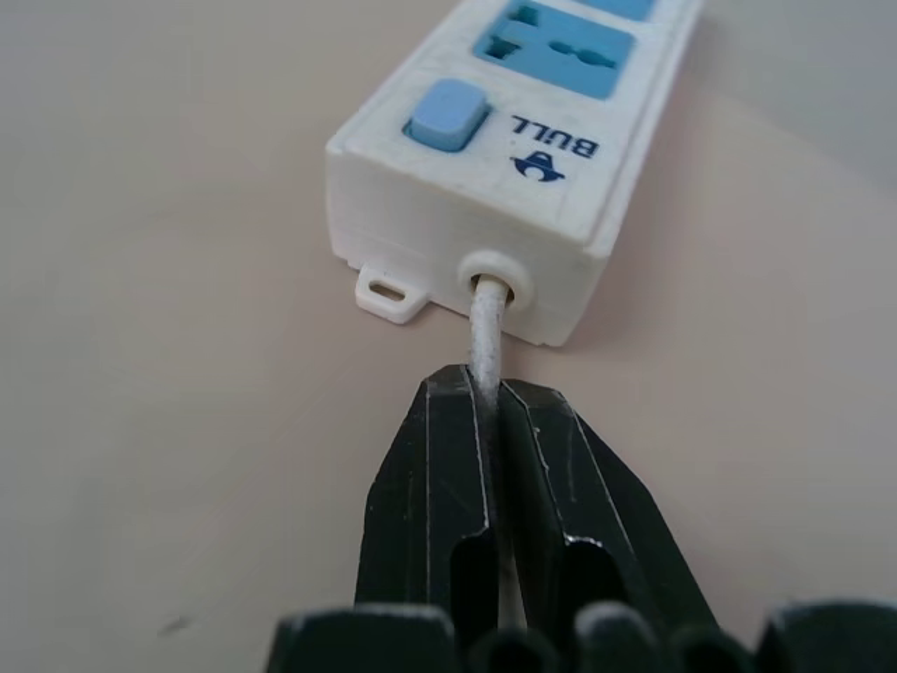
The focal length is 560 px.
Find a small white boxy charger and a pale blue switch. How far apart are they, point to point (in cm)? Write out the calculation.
Small white boxy charger: at (491, 161), depth ≈ 10.9 cm
Pale blue switch: at (450, 115), depth ≈ 10.9 cm
Gap in the image plane ≈ 1.2 cm
Depth gap = 10.9 - 10.9 = 0.0 cm
Straight-line distance = √(gap in the image plane² + depth gap²) = √(1.2² + 0.0²) = 1.2 cm
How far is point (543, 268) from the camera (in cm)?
11.2
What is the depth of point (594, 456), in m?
0.070
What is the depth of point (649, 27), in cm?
17.0
